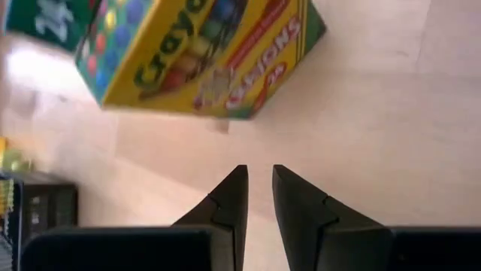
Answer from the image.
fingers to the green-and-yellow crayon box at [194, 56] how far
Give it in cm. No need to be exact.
Around 6 cm to the green-and-yellow crayon box at [194, 56].
